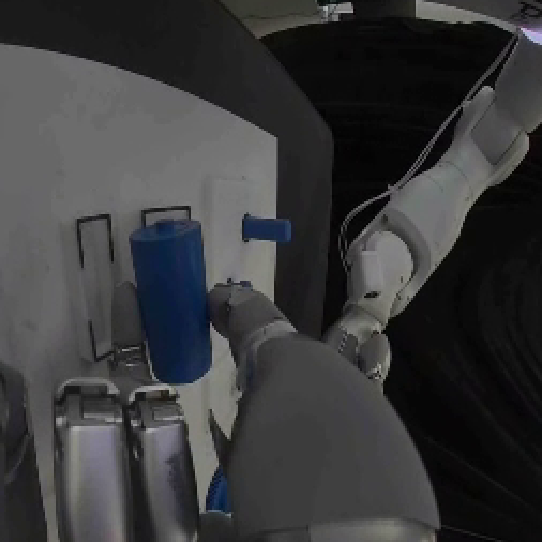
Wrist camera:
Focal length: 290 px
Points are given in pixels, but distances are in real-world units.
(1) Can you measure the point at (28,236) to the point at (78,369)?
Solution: 0.058 m.
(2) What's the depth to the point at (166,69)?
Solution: 0.165 m.
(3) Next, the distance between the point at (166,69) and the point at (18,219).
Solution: 0.122 m.
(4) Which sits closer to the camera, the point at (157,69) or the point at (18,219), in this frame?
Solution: The point at (18,219).
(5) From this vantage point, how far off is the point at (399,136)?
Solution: 1.212 m.
